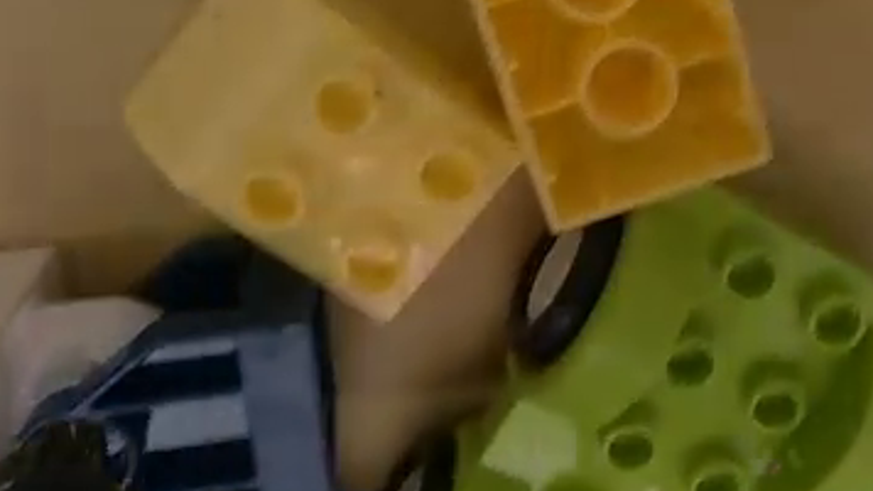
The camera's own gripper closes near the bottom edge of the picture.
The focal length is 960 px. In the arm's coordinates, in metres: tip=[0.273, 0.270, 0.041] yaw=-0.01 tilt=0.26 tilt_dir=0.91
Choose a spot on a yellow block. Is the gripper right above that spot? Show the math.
Yellow block: at (324, 128)
Going straight down, the gripper lands at: (520, 251)
Gap right in the picture ≈ -0.027 m
Gap up in the picture ≈ 0.026 m
Picture right, in the arm's axes = (cos(yaw), sin(yaw)) = (cos(-0.01), sin(-0.01)) = (1.000, -0.010)
Picture up, in the arm's axes = (-sin(yaw), cos(yaw)) = (0.010, 1.000)
Move = gap right × picture right + gap up × picture up = -0.027 × (1.000, -0.010) + 0.026 × (0.010, 1.000) = (-0.027, 0.026) m
Goal = tip + move = (0.273, 0.270) + (-0.027, 0.026) = (0.246, 0.296) m
Length of the move = √((-0.027)² + 0.026²) = 0.037 m
Lined up (within 0.02 m)? 0.037 ≥ 0.02, so no
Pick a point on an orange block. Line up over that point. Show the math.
Orange block: at (606, 15)
Going straight down, the gripper lands at: (520, 251)
Gap right in the picture ≈ 0.011 m
Gap up in the picture ≈ 0.041 m
Picture right, in the arm's axes = (cos(yaw), sin(yaw)) = (cos(-0.01), sin(-0.01)) = (1.000, -0.010)
Picture up, in the arm's axes = (-sin(yaw), cos(yaw)) = (0.010, 1.000)
Move = gap right × picture right + gap up × picture up = 0.011 × (1.000, -0.010) + 0.041 × (0.010, 1.000) = (0.011, 0.041) m
Goal = tip + move = (0.273, 0.270) + (0.011, 0.041) = (0.284, 0.311) m
Length of the move = √(0.011² + 0.041²) = 0.042 m
Lined up to begin with (within 0.02 m)? 0.042 ≥ 0.02, so no
